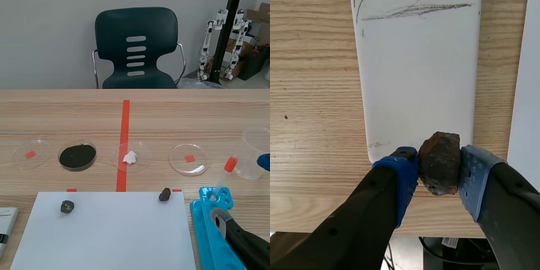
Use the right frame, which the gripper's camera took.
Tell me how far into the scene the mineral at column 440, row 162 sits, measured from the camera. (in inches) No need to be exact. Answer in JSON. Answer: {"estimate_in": 5}
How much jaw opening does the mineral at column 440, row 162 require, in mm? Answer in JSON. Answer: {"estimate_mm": 21}
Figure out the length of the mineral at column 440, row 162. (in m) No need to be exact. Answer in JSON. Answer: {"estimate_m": 0.03}
